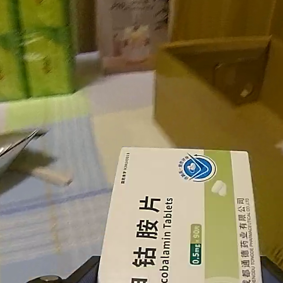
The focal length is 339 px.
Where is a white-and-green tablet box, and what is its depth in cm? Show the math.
Pixel: (187, 237)
Edge pixels: (102, 250), (259, 255)
Size in pixels = √((259 − 102)² + (255 − 250)²) = 157 px
True size ≈ 6.6 cm
Depth = focal length × true size ÷ size in pixels = 339 × 6.6 ÷ 157 = 14.3 cm
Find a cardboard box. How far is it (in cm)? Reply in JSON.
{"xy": [232, 128], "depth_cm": 32.5}
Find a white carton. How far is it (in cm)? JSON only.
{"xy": [135, 25], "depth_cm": 58.6}
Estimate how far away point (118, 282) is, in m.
0.130
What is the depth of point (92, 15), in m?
1.400
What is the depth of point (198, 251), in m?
0.140
